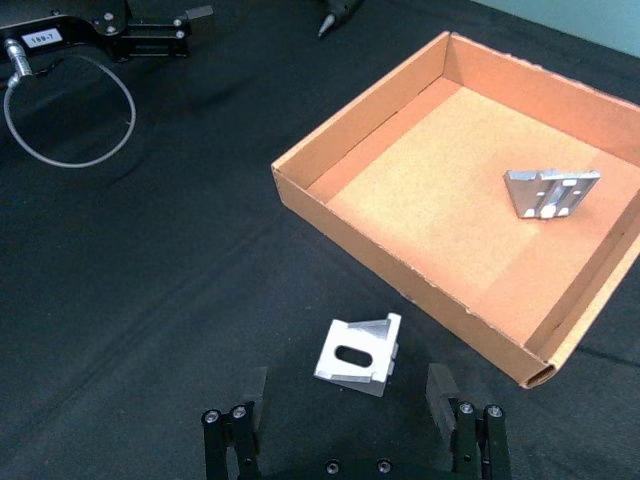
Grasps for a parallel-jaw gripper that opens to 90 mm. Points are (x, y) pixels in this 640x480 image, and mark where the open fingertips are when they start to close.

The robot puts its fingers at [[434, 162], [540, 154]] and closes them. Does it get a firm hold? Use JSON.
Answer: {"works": false, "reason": "misses"}

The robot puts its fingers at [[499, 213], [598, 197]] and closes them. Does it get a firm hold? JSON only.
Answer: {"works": true}

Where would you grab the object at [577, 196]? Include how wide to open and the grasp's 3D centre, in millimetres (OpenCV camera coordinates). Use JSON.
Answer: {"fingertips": [[483, 200], [603, 187]], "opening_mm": 81, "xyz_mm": [151, -32, 263]}

